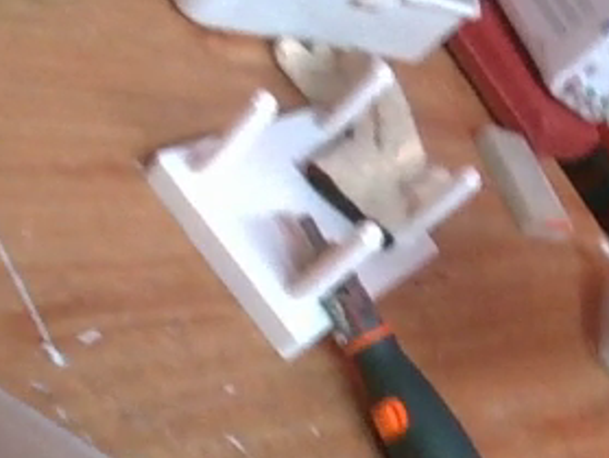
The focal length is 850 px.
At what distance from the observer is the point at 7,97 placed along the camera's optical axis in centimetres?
40.9

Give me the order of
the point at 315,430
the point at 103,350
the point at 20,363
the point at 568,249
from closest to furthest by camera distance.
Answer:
the point at 20,363
the point at 103,350
the point at 315,430
the point at 568,249

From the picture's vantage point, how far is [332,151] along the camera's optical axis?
50.0 centimetres

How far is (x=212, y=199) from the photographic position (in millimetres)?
432

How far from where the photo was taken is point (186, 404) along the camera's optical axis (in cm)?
36.5

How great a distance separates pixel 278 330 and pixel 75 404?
11.3cm

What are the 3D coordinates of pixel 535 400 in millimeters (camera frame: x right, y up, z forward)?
(144, -106, 527)

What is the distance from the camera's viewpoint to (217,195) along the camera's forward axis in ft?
1.427

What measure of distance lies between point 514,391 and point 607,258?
0.815 ft

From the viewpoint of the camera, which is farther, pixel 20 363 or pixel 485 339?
pixel 485 339

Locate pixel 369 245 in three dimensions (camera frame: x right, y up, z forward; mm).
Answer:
(30, -8, 393)

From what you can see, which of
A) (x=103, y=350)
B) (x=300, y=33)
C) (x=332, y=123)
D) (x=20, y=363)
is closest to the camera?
(x=20, y=363)

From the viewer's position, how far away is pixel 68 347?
13.63 inches

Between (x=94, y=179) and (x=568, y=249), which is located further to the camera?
(x=568, y=249)

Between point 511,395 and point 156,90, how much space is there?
0.276 metres

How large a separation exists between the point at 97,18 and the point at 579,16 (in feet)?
1.387

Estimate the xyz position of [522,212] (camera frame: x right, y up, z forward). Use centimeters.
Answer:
(16.7, 1.2, 65.0)

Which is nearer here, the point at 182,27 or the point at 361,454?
the point at 361,454

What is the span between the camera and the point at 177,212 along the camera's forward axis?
42.7 centimetres

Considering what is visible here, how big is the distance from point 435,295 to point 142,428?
0.237 metres

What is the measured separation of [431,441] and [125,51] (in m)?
0.273

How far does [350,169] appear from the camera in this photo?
49.7 centimetres

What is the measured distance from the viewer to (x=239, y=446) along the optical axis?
0.369 m
